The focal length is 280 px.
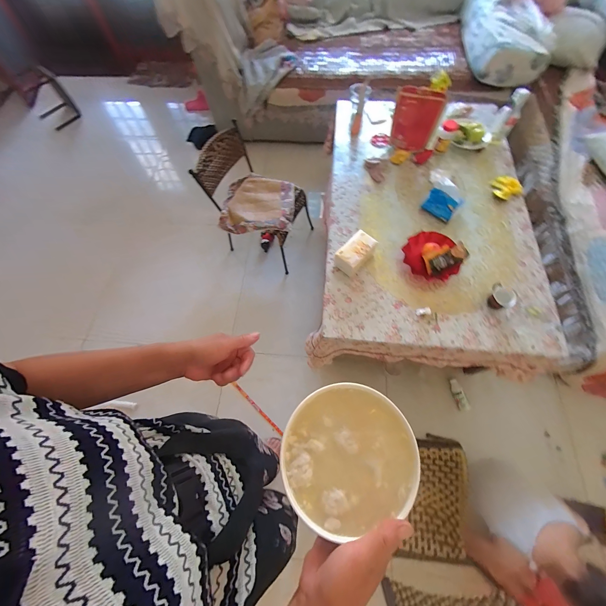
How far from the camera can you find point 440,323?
3.170ft

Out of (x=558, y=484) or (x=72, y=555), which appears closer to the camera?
(x=72, y=555)

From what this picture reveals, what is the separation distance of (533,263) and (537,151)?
3.106ft

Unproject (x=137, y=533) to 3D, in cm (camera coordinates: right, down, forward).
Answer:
(-13.5, 18.9, 22.7)

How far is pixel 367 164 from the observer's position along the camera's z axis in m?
1.250

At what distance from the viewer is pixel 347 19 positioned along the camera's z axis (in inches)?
71.68

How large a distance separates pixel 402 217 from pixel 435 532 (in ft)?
3.652

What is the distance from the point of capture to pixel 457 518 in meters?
0.918

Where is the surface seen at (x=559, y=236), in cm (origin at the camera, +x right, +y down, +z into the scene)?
(121.0, -31.5, 131.0)

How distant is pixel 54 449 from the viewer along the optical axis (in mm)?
222

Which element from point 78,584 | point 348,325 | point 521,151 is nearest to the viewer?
point 78,584

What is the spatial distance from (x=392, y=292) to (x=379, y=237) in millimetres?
247

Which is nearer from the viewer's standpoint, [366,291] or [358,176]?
[366,291]

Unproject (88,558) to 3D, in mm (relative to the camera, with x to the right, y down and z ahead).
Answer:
(-147, 175, 191)

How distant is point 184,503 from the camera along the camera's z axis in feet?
1.036

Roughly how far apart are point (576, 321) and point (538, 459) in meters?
0.679

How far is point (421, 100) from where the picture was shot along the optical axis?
1.129 m

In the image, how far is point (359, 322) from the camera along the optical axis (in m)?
0.971

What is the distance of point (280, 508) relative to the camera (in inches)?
33.99

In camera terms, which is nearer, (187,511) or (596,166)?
(187,511)

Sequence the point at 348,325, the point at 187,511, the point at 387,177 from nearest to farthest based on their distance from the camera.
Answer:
the point at 187,511
the point at 348,325
the point at 387,177

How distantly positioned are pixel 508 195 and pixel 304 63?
145.6 centimetres

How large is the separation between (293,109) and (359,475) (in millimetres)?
2016
